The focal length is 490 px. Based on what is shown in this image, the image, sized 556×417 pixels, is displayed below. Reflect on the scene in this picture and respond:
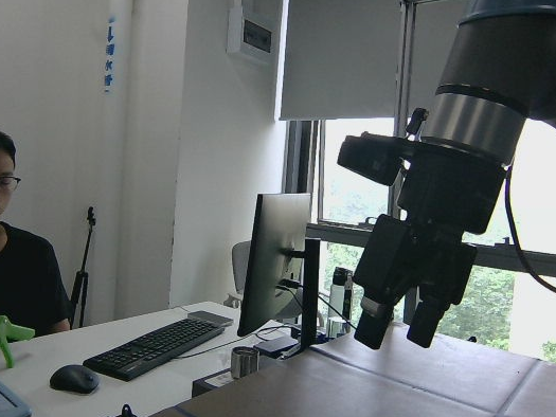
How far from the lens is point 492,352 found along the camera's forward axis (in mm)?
1246

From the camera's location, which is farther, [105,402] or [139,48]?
[139,48]

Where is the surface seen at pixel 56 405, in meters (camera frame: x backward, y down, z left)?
(-0.966, 0.392, 0.439)

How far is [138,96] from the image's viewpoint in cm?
255.6

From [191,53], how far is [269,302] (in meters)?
1.639

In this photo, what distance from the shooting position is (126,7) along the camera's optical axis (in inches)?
98.72

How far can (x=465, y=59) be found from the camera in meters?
0.406

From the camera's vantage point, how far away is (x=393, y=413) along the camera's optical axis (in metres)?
0.860

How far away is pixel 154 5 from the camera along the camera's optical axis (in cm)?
249.0

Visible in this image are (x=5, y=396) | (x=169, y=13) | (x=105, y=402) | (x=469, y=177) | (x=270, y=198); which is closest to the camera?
(x=469, y=177)

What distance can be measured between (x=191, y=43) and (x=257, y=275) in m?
1.690

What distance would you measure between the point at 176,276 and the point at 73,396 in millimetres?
1495

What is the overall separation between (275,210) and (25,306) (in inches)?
32.08

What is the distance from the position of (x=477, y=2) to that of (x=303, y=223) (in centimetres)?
107.3

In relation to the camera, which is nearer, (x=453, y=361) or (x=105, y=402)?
(x=105, y=402)

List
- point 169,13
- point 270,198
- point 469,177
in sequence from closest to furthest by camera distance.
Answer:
point 469,177 → point 270,198 → point 169,13

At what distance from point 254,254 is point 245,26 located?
1.957m

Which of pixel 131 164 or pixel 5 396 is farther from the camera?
pixel 131 164

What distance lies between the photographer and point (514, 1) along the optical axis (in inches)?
15.20

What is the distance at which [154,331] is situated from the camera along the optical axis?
4.625ft

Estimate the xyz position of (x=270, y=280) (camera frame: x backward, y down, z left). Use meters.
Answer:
(-1.213, 0.178, 0.019)

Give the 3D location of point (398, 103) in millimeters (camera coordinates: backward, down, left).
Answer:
(-1406, -299, -341)

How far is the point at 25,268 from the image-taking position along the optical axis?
142.4 centimetres
